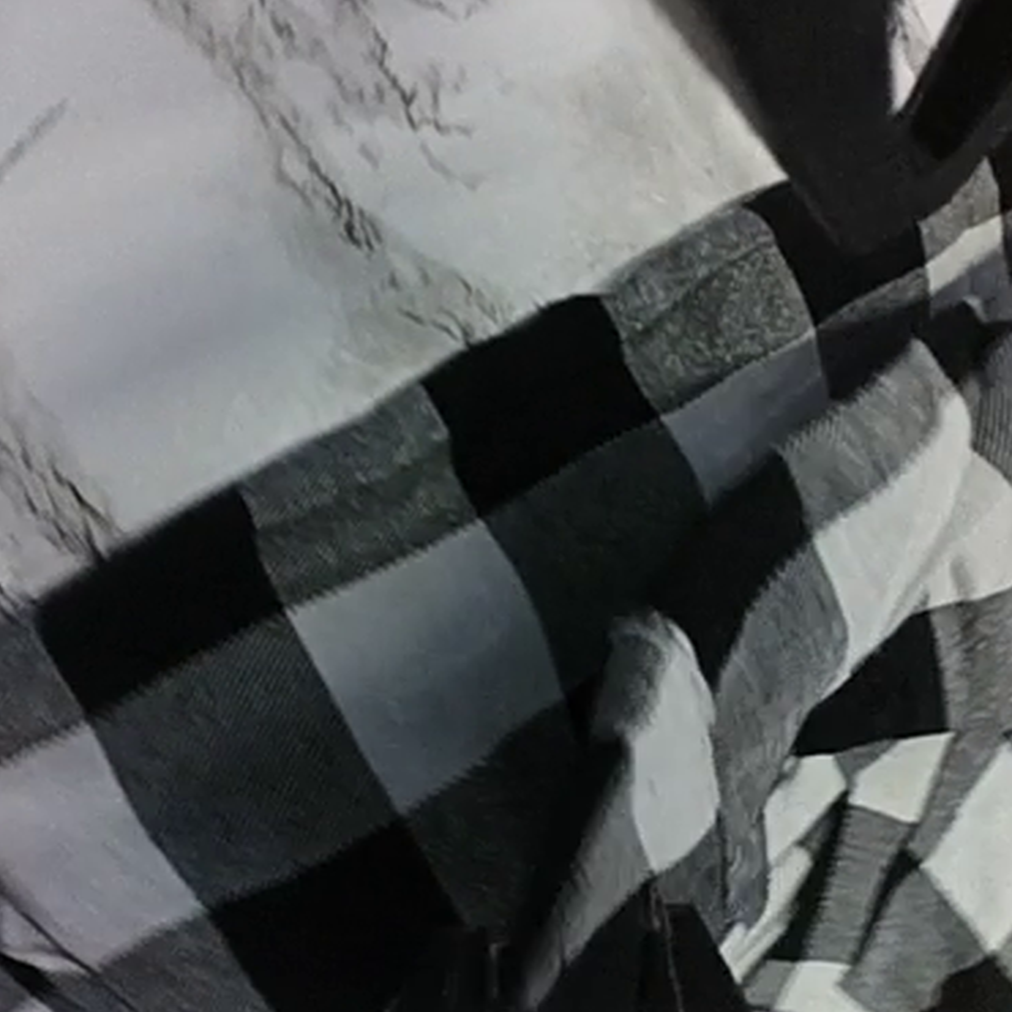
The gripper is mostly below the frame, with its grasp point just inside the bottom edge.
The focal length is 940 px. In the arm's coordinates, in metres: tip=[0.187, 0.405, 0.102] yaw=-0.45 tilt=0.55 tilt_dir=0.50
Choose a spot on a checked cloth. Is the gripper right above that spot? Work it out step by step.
Checked cloth: at (797, 585)
Where the gripper would land: (415, 789)
Error right in the image ≈ 0.065 m
Error up in the image ≈ 0.035 m
Image right, in the arm's axes = (cos(yaw), sin(yaw)) = (cos(-0.45), sin(-0.45)) = (0.900, -0.435)
Image up, in the arm's axes = (-sin(yaw), cos(yaw)) = (0.435, 0.900)
Move = error right × image right + error up × image up = 0.065 × (0.900, -0.435) + 0.035 × (0.435, 0.900) = (0.074, 0.003) m
Target = tip + move = (0.187, 0.405) + (0.074, 0.003) = (0.261, 0.408) m
Length of the move = √(0.074² + 0.003²) = 0.074 m
Lined up (within 0.02 m)? 0.074 ≥ 0.02, so no
